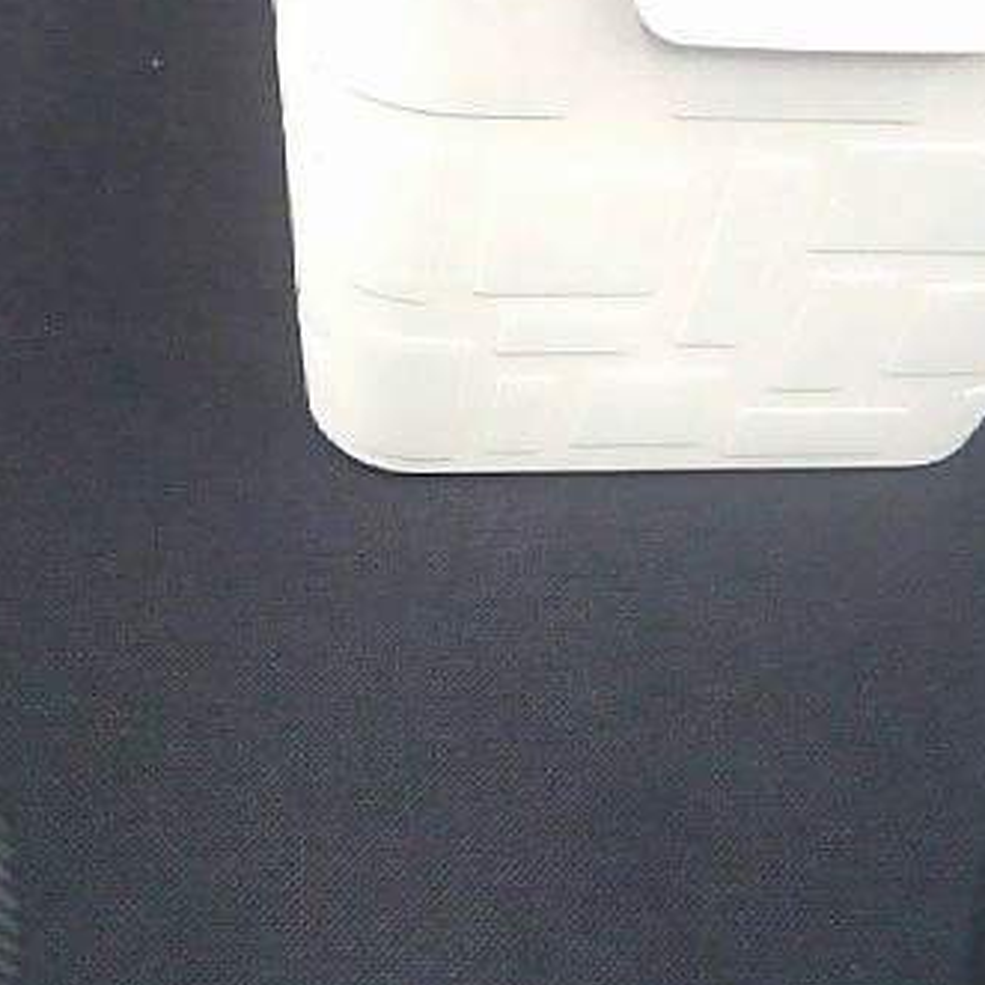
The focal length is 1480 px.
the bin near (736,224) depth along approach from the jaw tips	260 mm
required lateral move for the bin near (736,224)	Right
